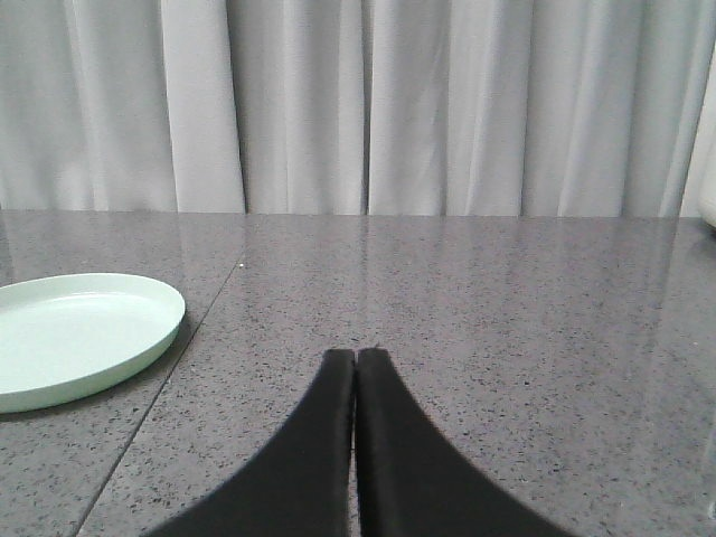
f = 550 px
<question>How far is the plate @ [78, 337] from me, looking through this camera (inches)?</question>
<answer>16.3 in</answer>
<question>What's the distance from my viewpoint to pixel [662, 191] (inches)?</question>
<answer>29.5 in</answer>
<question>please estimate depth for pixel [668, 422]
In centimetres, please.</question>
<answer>32.3 cm</answer>
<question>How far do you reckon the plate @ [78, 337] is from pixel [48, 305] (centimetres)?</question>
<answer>7.5 cm</answer>
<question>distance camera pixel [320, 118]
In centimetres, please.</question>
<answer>73.8 cm</answer>
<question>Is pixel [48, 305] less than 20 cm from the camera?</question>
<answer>no</answer>
